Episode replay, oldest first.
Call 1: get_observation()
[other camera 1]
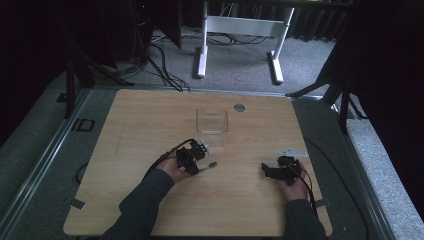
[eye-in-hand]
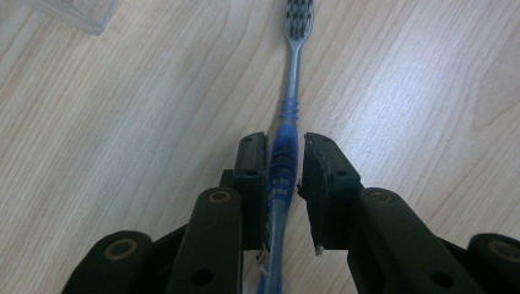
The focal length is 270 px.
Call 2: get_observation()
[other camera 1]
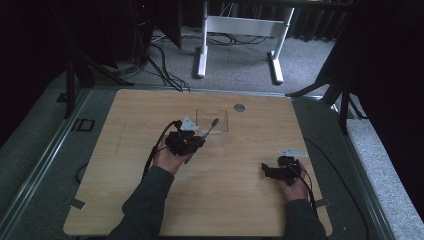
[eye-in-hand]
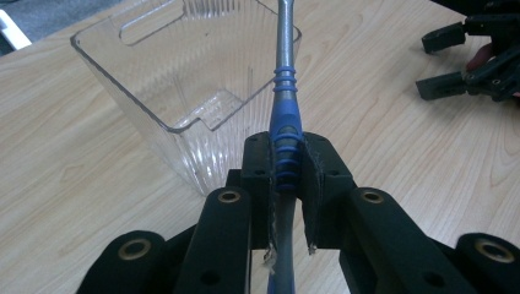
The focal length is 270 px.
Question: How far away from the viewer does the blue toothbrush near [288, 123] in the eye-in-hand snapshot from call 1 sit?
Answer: 11.5 cm

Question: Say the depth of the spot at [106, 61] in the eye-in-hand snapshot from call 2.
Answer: 17.2 cm

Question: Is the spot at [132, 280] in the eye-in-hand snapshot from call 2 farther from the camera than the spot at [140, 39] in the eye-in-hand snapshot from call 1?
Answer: no

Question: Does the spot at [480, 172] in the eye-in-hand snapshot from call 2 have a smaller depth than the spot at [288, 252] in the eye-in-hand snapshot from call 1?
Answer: no

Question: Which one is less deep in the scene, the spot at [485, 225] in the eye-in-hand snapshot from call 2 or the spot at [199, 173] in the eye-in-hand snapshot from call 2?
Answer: the spot at [199, 173] in the eye-in-hand snapshot from call 2

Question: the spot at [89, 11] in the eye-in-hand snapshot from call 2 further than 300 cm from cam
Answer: no

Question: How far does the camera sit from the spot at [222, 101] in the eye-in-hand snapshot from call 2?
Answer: 28.0 cm

